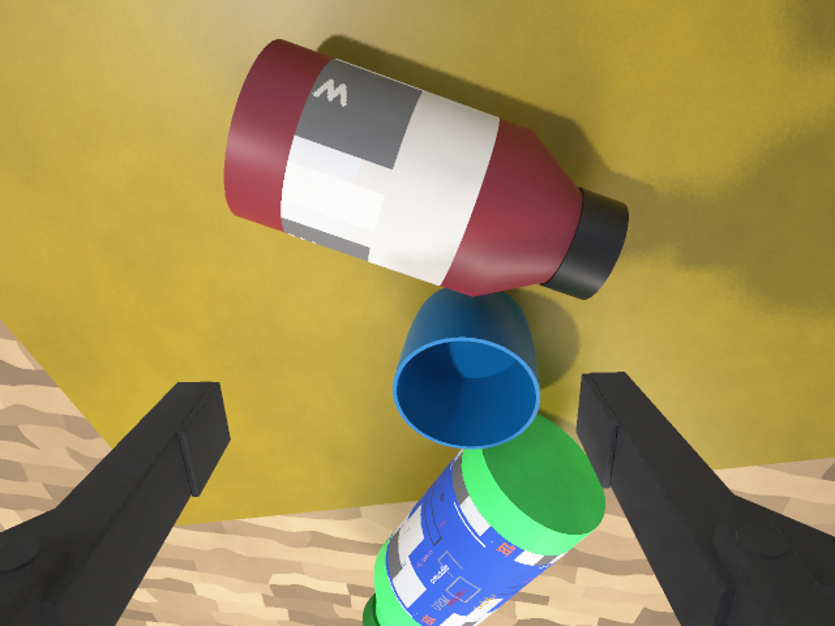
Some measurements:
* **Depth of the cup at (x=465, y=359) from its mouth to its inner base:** 0.035 m
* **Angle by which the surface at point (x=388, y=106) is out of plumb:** 29°
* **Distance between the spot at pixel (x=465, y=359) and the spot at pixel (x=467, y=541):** 0.068 m
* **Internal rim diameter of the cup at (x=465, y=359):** 0.046 m
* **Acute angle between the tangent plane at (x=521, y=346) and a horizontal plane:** 89°
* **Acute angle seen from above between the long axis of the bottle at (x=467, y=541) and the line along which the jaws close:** 62°
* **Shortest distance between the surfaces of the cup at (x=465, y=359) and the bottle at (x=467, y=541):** 0.005 m
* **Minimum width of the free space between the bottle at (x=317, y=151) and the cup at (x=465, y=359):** 0.011 m
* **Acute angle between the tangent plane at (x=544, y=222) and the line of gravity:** 50°
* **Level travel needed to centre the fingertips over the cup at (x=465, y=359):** 0.048 m
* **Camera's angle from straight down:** 34°
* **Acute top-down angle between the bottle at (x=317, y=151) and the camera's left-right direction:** 17°
